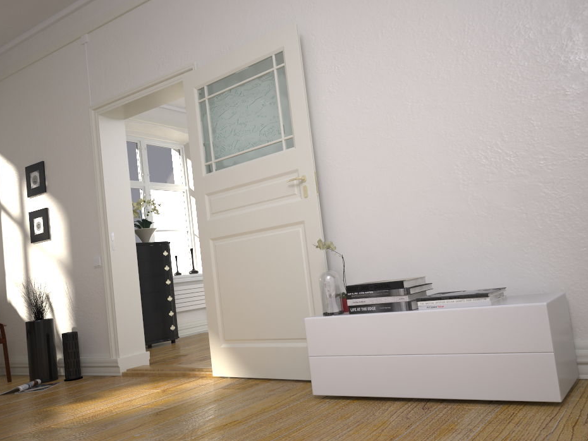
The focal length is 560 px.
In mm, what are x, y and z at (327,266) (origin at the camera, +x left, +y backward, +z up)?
(-210, -3461, -288)

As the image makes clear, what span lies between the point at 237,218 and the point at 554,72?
2072mm

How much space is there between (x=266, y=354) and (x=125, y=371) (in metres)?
1.63

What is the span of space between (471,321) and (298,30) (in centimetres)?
203

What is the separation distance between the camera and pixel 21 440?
9.21 ft

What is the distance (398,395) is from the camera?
2617mm

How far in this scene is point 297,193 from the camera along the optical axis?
3.41 metres

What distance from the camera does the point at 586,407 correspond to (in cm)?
218

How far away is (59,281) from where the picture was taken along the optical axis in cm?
509

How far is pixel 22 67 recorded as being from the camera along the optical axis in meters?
5.43

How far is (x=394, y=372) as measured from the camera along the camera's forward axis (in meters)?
2.63

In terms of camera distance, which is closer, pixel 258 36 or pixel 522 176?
pixel 522 176

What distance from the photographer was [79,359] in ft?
15.5

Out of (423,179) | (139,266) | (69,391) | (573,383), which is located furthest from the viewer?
(139,266)

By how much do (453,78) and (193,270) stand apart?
5.80m

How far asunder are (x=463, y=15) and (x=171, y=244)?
606cm

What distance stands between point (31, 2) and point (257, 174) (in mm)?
2800

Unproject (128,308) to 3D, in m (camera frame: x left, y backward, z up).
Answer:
(1.39, -4.74, -0.74)

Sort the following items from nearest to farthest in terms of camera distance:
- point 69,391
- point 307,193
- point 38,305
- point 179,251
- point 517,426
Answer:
1. point 517,426
2. point 307,193
3. point 69,391
4. point 38,305
5. point 179,251

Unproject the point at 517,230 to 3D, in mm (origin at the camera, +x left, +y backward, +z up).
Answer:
(-1133, -2813, -50)

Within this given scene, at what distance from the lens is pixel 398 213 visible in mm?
3190

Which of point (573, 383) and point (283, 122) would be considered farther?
point (283, 122)

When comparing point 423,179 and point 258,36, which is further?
point 258,36
